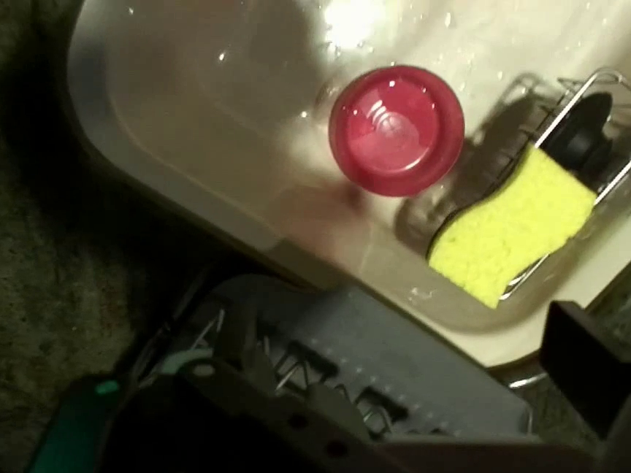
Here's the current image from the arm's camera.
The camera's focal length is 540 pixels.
> If you measured from the camera, would the sink at pixel (168, 124) or the pink bowl at pixel (398, 131) be closer?
sink
> Compared to 10 inches, is the pink bowl at pixel (398, 131) wider? Yes or no?
No
> what is distance between the sink at pixel (168, 124) and the yellow sponge at pixel (511, 226)
I need it in inches.
10.9
> Estimate depth: the yellow sponge at pixel (511, 226). I need it in inches.
16.1
